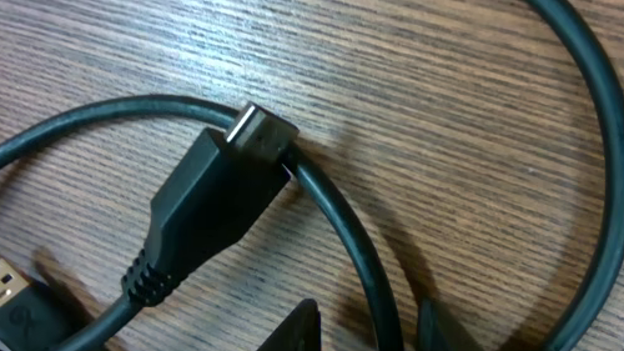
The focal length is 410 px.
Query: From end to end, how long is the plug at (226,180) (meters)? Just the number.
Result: 0.052
